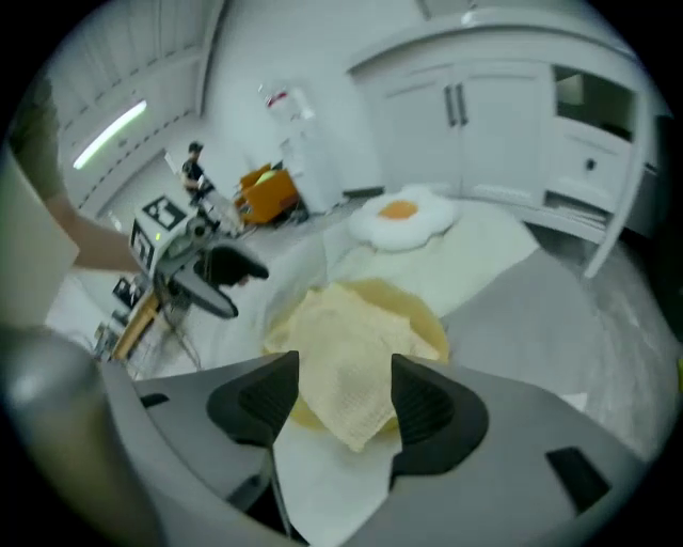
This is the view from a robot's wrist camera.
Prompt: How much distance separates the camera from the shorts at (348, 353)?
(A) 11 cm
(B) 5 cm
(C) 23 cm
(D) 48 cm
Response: C

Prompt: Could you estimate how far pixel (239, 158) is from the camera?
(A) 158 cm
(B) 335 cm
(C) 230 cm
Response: C

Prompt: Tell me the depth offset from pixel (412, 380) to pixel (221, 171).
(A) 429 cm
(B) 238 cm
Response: B

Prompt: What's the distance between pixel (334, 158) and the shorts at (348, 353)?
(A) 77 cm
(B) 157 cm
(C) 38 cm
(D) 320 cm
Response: B

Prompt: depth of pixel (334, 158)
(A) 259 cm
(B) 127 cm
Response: B

